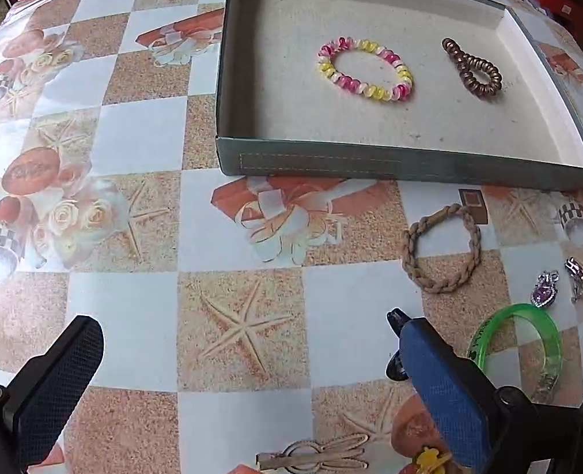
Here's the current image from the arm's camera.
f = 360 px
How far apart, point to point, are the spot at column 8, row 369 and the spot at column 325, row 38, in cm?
32.7 centimetres
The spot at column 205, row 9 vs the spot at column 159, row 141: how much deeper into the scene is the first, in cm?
5.7 centimetres
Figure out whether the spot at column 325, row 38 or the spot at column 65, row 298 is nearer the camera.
the spot at column 65, row 298
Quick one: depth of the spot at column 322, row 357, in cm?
17.3 centimetres
